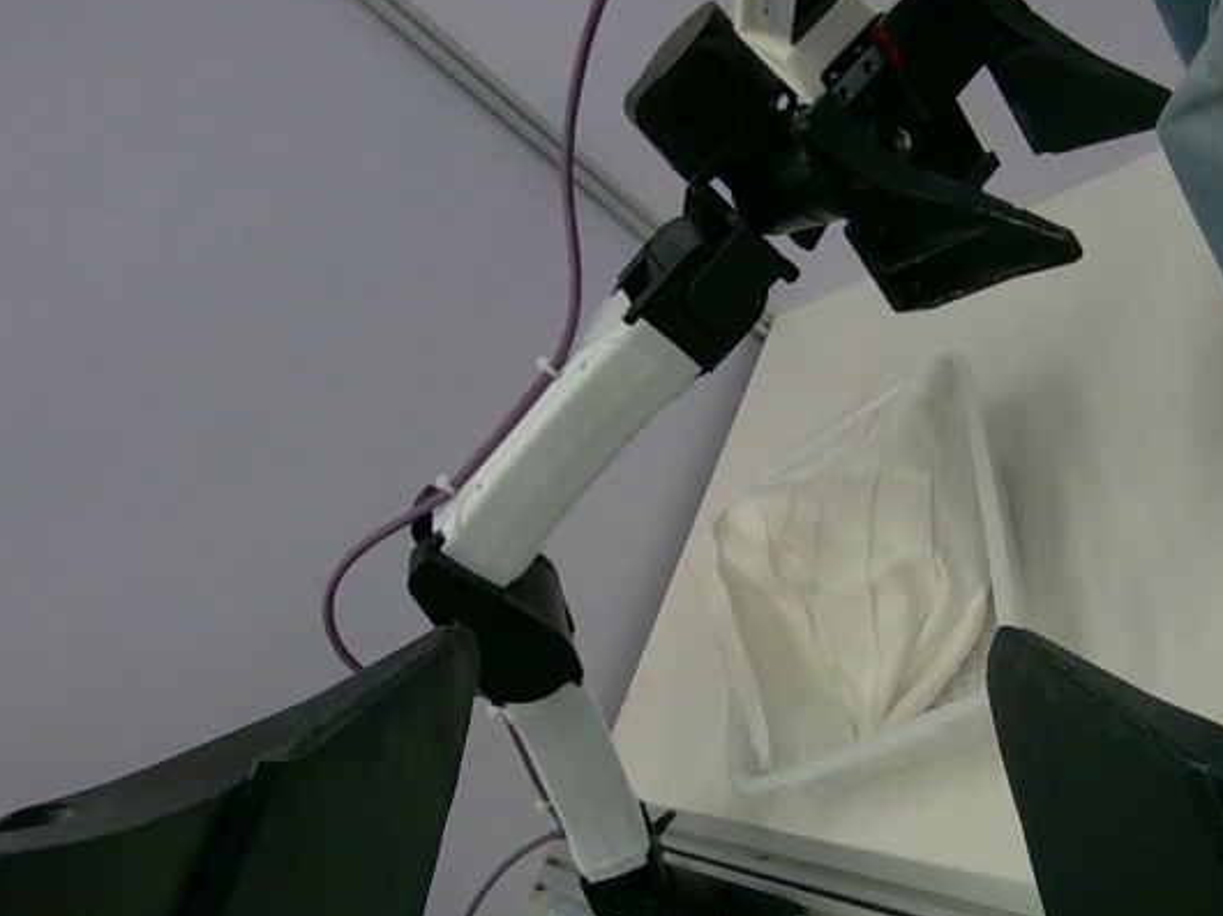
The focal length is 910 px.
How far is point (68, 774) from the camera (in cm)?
76.5
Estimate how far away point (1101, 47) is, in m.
0.799
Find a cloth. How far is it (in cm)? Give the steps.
Position in the image: (841, 577)
Opposite edges: (707, 605), (981, 529)
Size in the image = √((981 − 707)² + (605 − 529)²) = 284 px
Actual size ≈ 23.8 cm
Distance from the camera = focal length × actual size / size in the image = 910 × 23.8 / 284 = 76.3 cm
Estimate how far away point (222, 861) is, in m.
0.077
